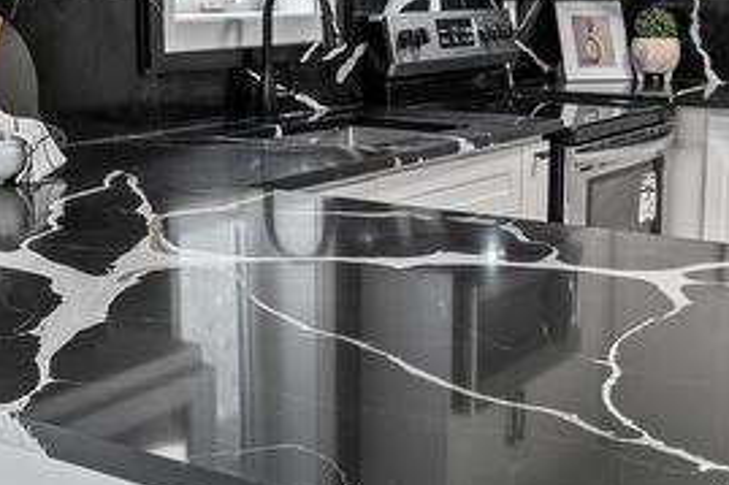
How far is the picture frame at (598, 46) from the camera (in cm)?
434.8
